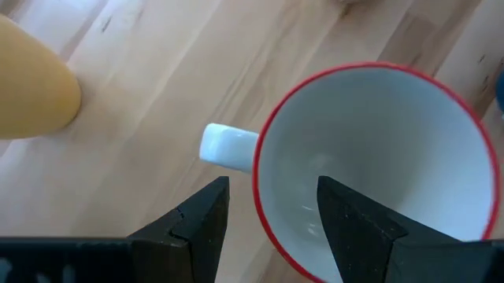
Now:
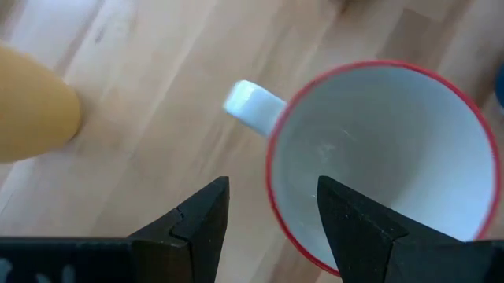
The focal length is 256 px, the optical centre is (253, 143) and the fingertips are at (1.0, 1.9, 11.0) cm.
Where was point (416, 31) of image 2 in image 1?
[418, 35]
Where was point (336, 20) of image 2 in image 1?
[339, 21]
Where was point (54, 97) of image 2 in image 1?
[54, 78]
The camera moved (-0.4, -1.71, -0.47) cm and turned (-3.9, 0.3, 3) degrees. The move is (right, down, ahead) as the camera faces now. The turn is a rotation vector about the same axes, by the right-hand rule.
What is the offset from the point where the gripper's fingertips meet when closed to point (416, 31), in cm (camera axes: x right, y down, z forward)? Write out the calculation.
In image 1: (418, 35)
Lens distortion: small
Without the rotation = (418, 35) rotated by (3.9, -0.3, -3) degrees = (415, 5)
Parallax in y = 5 − 31 = -26 px
Pixels from centre = 5 − 143 = -138 px
Depth = (focal length × move down − pixels from centre × move ahead) ÷ parallax = (256 × (-1.71) − (-138) × (-0.47)) ÷ (-26) = (-437.76 − 64.86) ÷ (-26) = -502.62 ÷ (-26) = 19.3 cm
Right of the camera ≈ 12.4 cm
Down from the camera ≈ -8.6 cm
Offset = (right, down, depth) − fingertips = (12.4, -8.6, 19.3) − (1.0, 1.9, 11.0) = (11.4, -10.5, 8.3) cm
Between the fingers? no
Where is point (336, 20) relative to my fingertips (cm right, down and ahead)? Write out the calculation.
In image 1: (339, 21)
Lens distortion: small
Without the rotation = (339, 21) rotated by (3.9, -0.3, -3) degrees = (333, -5)
Parallax in y = -5 − 20 = -25 px
Pixels from centre = -5 − 143 = -148 px
Depth = (focal length × move down − pixels from centre × move ahead) ÷ parallax = (256 × (-1.71) − (-148) × (-0.47)) ÷ (-25) = (-437.76 − 69.56) ÷ (-25) = -507.32 ÷ (-25) = 20.3 cm
Right of the camera = (x − centre x) × depth ÷ focal length = (336 − 253) × 20.3 ÷ 256 = 6.6 cm
Down from the camera = (y − centre y) × depth ÷ focal length = (20 − 143) × 20.3 ÷ 256 = -9.8 cm
Offset = (right, down, depth) − fingertips = (6.6, -9.8, 20.3) − (1.0, 1.9, 11.0) = (5.6, -11.7, 9.3) cm
Between the fingers? no
